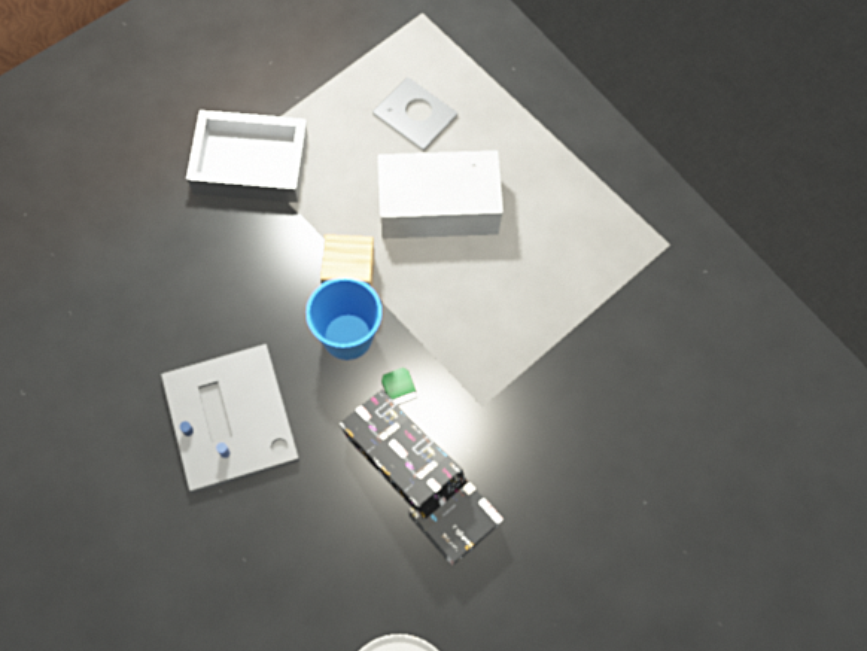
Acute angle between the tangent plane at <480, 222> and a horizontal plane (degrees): 90
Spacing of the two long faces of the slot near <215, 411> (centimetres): 2.3
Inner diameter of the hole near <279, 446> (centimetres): 1.9
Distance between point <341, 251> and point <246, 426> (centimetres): 21.8
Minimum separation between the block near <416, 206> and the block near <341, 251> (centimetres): 2.5
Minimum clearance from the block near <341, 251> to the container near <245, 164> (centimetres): 7.7
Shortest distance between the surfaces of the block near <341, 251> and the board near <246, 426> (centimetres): 8.6
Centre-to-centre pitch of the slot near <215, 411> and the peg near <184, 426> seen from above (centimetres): 3.5
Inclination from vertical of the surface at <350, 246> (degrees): 90
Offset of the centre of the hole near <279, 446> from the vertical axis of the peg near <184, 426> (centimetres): 10.0
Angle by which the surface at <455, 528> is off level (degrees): 0
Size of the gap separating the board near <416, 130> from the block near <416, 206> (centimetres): 3.4
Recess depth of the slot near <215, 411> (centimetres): 0.8
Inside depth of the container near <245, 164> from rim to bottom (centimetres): 2.7
